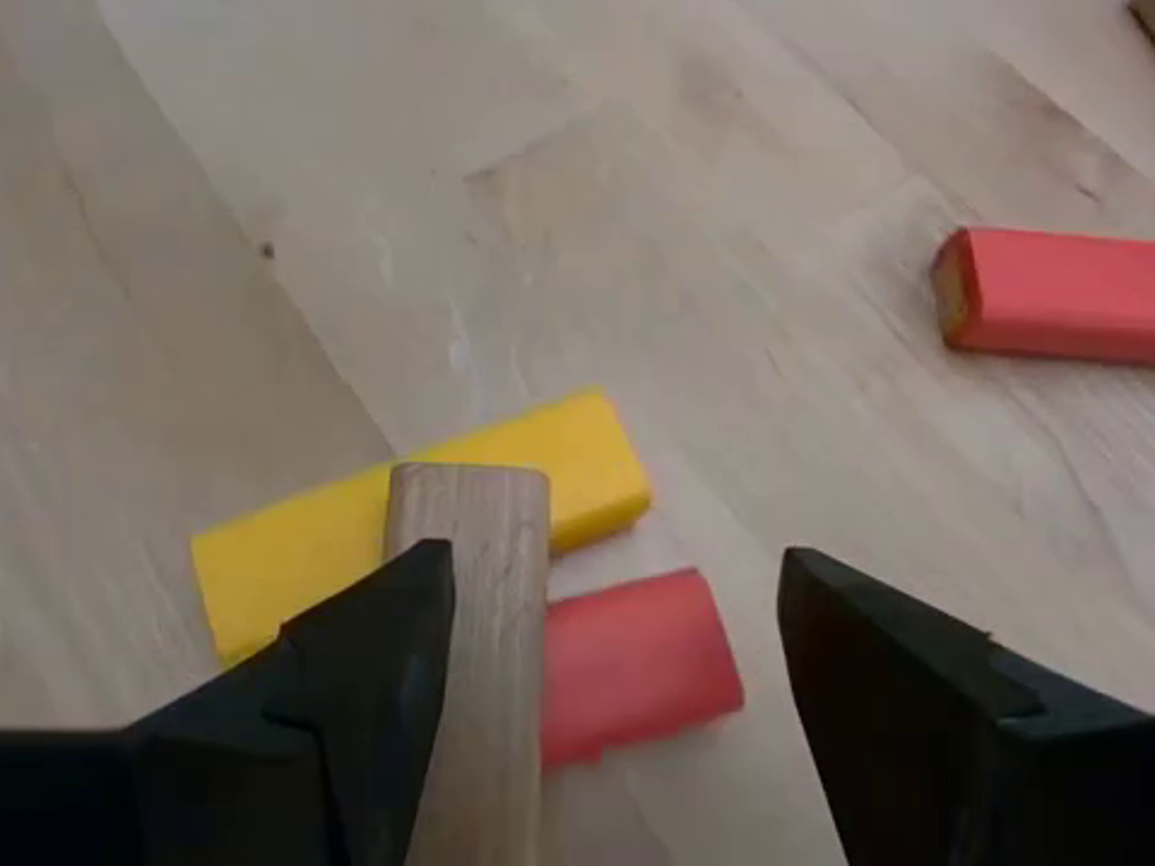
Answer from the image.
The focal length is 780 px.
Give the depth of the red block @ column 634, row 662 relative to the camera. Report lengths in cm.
11.5 cm
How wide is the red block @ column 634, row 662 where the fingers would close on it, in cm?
2.8 cm
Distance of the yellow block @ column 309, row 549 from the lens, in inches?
4.8 in
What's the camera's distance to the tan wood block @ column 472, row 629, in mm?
108 mm
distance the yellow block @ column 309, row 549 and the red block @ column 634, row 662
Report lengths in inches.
2.1 in
